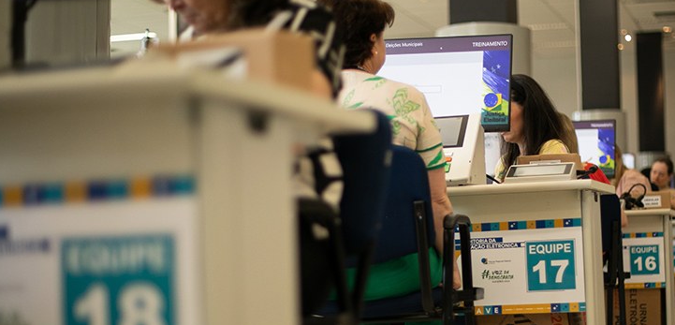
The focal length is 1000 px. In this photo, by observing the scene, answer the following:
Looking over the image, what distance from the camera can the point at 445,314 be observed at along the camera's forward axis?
96.8 inches

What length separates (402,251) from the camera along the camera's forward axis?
7.73ft

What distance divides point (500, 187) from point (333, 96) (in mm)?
1504

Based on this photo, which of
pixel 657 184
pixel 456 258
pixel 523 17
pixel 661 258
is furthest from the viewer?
pixel 523 17

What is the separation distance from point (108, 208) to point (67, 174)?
61mm

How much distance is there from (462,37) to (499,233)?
986mm

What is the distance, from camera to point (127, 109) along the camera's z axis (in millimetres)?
1003

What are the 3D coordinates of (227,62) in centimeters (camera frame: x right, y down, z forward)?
(-13, -12, 117)

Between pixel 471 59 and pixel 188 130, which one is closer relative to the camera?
pixel 188 130

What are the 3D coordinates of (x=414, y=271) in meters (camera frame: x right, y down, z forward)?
(0.19, 0.26, 2.44)

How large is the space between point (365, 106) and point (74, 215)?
5.08 feet

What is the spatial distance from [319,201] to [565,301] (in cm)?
179

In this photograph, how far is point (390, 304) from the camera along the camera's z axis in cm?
240

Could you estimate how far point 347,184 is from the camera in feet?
5.42

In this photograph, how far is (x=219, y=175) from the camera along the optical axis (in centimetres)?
101

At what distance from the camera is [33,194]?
107 cm

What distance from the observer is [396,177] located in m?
2.33

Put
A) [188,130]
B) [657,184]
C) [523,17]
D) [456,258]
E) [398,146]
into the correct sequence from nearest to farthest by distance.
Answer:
[188,130], [398,146], [456,258], [657,184], [523,17]

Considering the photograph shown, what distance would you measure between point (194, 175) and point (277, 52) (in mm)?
237

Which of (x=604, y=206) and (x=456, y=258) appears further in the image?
(x=604, y=206)

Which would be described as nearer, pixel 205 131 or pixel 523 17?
pixel 205 131

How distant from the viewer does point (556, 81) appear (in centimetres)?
1832

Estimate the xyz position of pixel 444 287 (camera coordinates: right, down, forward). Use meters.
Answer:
(0.26, 0.31, 2.47)
